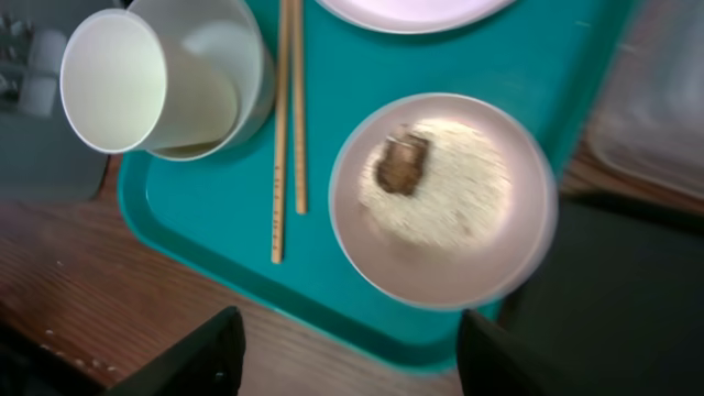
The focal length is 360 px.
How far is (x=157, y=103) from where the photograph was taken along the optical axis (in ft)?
0.62

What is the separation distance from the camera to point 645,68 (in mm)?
207

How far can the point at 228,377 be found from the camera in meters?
0.08

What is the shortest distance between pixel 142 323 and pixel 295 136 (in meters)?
0.22

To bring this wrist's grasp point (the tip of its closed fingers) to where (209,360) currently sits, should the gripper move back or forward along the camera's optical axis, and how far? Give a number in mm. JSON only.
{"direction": "back", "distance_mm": 22}

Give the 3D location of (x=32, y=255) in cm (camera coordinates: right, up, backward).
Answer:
(-30.8, -5.8, -34.4)

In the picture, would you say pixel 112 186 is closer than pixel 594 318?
No

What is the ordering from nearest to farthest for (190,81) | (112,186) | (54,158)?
(190,81) → (54,158) → (112,186)

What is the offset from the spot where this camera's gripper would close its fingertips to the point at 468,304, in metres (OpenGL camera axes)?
(0.071, -0.029, -0.116)

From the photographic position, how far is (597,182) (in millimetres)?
219

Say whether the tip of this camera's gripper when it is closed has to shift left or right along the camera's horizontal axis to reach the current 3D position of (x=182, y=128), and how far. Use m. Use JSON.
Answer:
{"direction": "left", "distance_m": 0.097}

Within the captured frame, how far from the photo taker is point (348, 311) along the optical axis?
0.26m

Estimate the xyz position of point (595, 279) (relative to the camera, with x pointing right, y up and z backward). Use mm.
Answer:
(154, -52, -221)

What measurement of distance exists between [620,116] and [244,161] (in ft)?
0.83

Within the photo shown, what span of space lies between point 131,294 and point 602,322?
366mm

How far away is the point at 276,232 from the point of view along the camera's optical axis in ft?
0.88

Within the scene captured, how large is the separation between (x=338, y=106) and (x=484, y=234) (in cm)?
13.3

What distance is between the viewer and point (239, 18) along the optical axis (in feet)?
0.81

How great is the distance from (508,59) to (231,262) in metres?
0.25

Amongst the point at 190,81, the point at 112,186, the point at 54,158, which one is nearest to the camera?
the point at 190,81

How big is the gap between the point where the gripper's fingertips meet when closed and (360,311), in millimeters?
174

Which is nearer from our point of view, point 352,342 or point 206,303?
point 352,342

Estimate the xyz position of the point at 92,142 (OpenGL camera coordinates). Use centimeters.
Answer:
(-14.7, 3.1, -20.2)

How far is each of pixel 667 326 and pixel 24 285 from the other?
1.736 feet

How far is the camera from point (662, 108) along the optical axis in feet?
0.68

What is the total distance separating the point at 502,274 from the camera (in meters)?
0.21

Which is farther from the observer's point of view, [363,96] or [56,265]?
[56,265]
